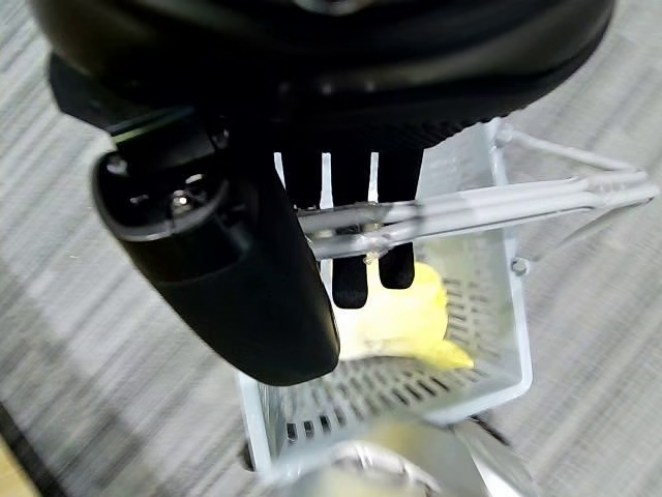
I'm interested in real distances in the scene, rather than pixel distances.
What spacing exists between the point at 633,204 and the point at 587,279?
0.591 m

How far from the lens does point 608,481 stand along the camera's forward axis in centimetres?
54.7

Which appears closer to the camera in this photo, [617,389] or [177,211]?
[177,211]

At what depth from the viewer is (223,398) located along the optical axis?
0.624 metres

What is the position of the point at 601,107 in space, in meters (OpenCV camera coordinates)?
(0.567, -0.312, 0.648)

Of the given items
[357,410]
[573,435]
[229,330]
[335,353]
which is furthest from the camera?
[573,435]

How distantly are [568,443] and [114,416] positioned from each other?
2.894 ft

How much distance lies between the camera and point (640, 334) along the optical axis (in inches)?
22.67

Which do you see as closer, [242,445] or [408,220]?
[408,220]

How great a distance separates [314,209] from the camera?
0.345ft

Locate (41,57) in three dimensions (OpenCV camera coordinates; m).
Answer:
(-0.808, -0.561, 0.868)

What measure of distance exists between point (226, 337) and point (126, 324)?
0.741 meters

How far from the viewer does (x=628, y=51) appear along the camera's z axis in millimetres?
660

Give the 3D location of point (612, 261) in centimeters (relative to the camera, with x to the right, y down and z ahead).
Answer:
(54.6, 0.8, 60.1)

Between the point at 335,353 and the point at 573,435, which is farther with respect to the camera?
the point at 573,435

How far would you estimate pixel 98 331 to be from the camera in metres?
0.684

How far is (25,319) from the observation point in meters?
0.717

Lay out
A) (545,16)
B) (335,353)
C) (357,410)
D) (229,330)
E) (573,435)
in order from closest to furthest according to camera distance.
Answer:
(545,16) → (229,330) → (335,353) → (357,410) → (573,435)

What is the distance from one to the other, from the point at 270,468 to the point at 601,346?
0.643m

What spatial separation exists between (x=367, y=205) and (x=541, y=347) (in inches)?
25.69

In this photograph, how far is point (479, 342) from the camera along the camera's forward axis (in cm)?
35.9

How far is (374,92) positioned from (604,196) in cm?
13.6

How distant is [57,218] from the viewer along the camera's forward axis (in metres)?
0.756
